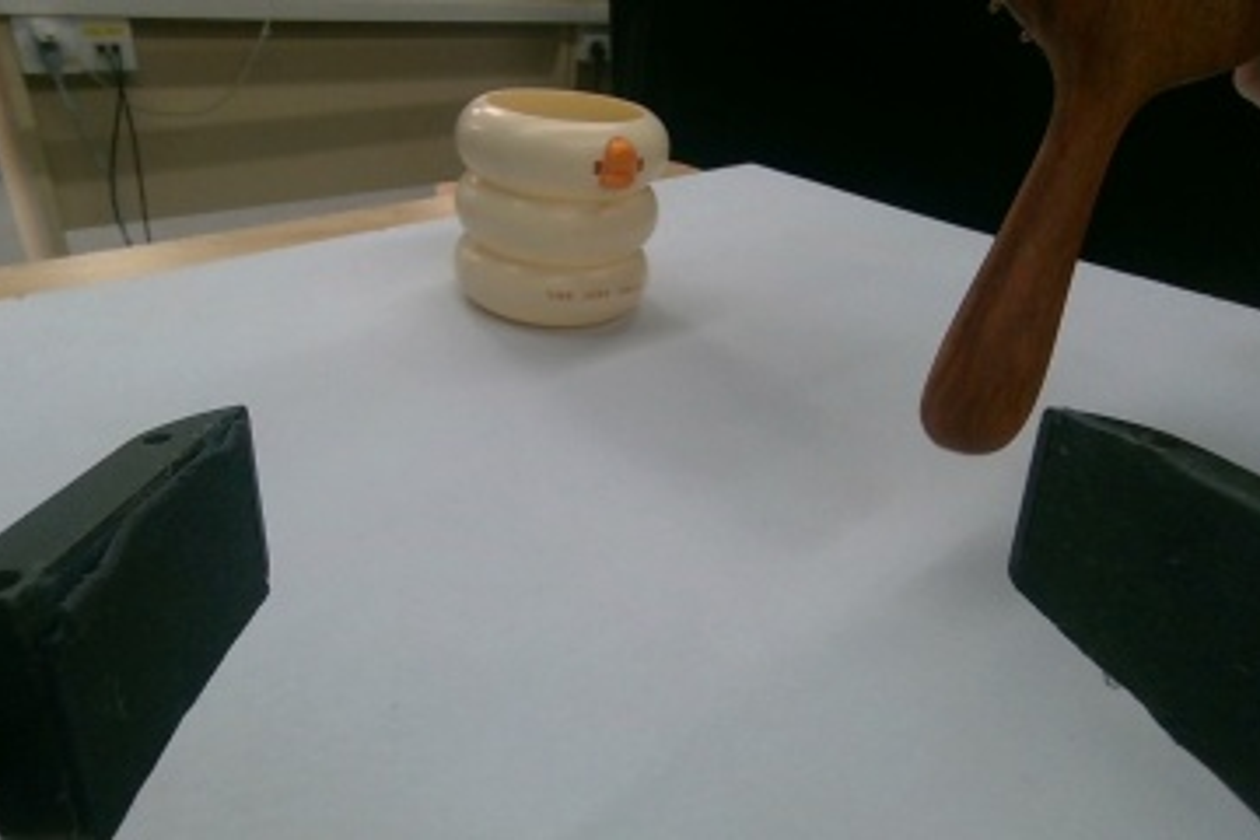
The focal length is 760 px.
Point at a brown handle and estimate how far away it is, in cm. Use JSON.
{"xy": [992, 362], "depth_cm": 21.0}
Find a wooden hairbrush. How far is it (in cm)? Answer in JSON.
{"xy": [1132, 47], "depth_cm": 18.8}
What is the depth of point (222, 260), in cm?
43.1
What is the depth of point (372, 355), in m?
0.350
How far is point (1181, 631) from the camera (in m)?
0.073
